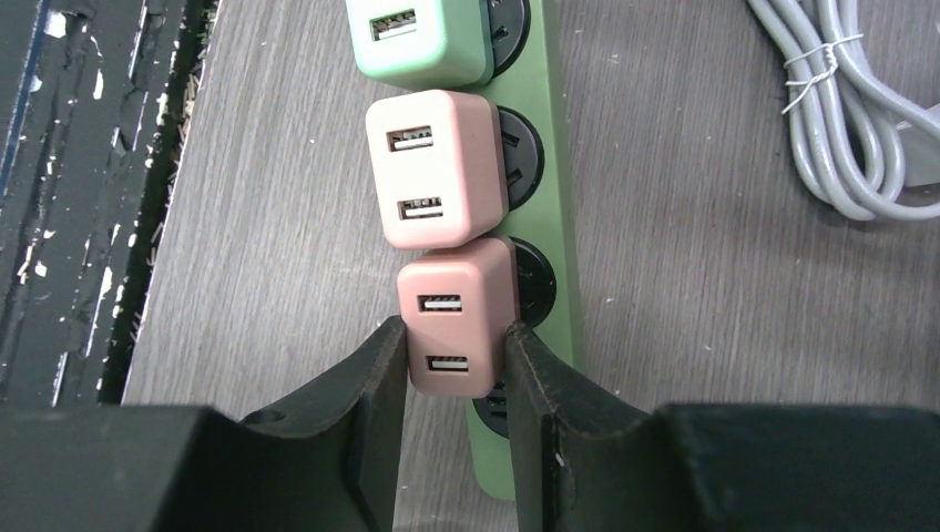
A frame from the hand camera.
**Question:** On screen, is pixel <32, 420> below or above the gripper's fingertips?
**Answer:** Below

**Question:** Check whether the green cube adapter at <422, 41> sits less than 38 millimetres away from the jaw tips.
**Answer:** No

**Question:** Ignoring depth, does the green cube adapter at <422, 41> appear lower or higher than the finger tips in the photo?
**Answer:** Higher

